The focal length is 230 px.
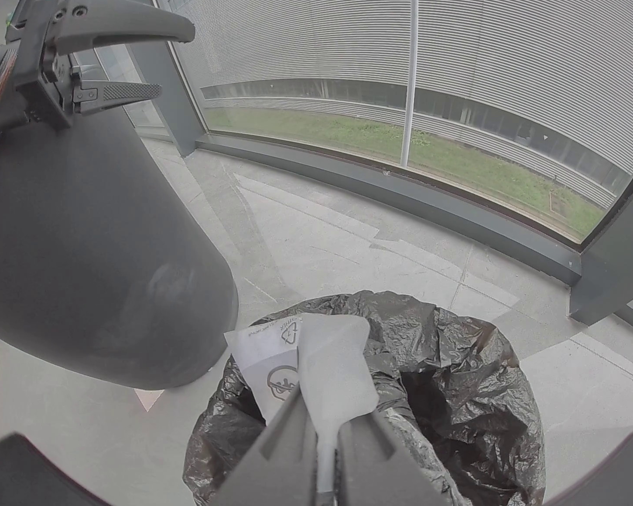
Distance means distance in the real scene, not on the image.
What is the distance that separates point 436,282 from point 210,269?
0.395 m

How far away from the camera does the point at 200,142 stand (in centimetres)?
86.2

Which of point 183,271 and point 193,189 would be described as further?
point 193,189

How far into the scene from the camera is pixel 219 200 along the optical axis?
645mm

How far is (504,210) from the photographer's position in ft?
1.321

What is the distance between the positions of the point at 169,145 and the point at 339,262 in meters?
1.202

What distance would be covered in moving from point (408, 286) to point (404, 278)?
0.018 m

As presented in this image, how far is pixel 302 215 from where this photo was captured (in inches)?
21.55

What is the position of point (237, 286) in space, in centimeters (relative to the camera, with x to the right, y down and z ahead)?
(-16.5, 6.9, 45.8)

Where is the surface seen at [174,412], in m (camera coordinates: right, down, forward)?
(-0.258, 0.285, 0.315)

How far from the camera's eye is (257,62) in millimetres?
533

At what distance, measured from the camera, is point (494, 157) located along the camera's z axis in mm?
364

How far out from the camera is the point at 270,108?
25.18 inches

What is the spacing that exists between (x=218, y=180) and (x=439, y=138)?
2.183 ft

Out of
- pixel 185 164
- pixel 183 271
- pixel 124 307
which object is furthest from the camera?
pixel 185 164

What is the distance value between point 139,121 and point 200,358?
6.723 feet

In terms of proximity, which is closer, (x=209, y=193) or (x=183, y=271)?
(x=183, y=271)

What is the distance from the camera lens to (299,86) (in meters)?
0.528

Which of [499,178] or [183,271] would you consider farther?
[499,178]

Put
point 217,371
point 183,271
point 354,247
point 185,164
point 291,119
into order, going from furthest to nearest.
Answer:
1. point 185,164
2. point 291,119
3. point 354,247
4. point 217,371
5. point 183,271

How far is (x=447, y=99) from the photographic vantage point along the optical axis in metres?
0.351

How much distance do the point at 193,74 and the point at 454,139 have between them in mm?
943

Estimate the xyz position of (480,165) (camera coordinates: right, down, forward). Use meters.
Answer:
(0.346, -0.187, 0.395)
